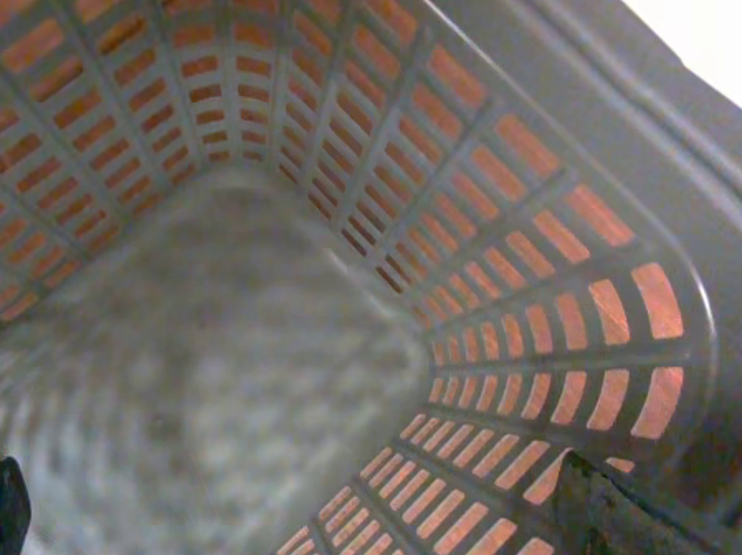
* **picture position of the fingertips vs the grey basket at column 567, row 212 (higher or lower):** lower
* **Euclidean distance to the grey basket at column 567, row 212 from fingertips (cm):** 15.2
